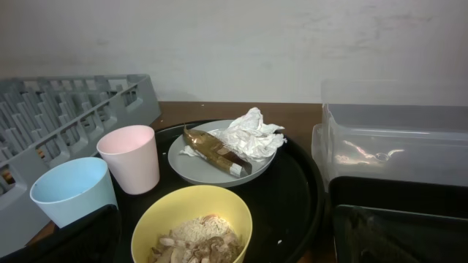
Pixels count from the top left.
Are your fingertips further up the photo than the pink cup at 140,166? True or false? false
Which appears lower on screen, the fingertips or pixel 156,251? pixel 156,251
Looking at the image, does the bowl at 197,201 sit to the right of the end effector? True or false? false
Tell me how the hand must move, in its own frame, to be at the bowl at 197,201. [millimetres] left: 43 millimetres, down: 130 millimetres, forward: 159 millimetres
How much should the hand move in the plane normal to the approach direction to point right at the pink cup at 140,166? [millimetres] left: 126 millimetres, down: 108 millimetres
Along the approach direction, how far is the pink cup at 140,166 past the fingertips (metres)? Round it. 0.20 metres
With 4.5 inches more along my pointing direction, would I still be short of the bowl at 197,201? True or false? true
